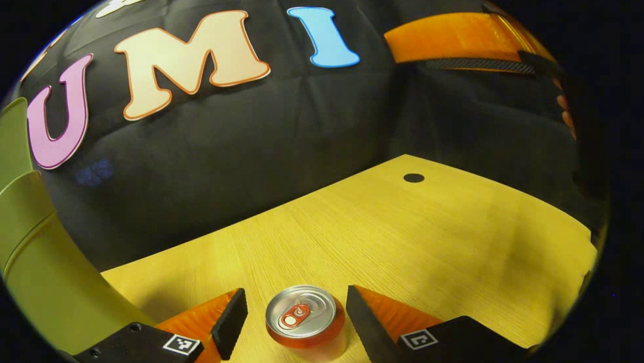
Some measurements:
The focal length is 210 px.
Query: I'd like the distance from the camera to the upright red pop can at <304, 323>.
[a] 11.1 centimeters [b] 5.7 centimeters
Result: [a]
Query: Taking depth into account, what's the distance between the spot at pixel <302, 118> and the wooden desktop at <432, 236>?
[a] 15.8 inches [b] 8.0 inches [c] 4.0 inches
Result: [a]
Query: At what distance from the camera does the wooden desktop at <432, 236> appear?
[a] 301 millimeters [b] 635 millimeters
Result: [a]
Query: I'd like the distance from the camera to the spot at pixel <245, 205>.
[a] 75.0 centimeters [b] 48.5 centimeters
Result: [b]
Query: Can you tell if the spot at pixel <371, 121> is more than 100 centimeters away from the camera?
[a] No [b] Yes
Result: [a]
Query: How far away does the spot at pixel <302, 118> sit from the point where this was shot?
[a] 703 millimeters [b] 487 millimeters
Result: [b]
